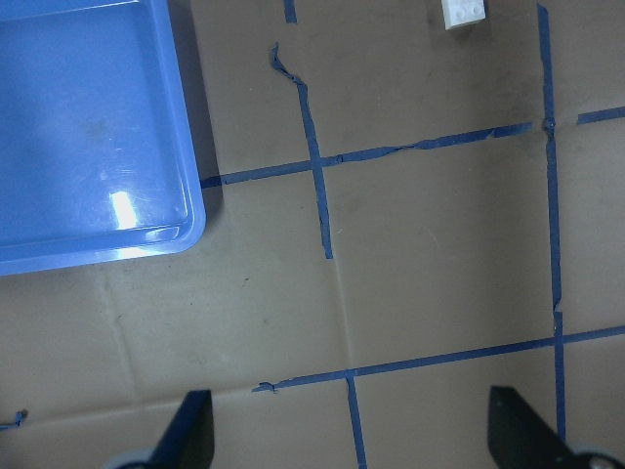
From the camera, how far is pixel (x=372, y=252)?
Approx. 48.1 cm
Pixel (x=595, y=356) is how far from the camera?
Approx. 51.0 cm
Judging by depth only, is pixel (x=112, y=337) nearer to the viewer than pixel (x=136, y=17)?
No
I'd like the distance from the camera to pixel (x=436, y=144).
Approx. 45.7 cm
How far away does pixel (x=207, y=257) sit from the point where this was shot?
Approx. 48.0 cm
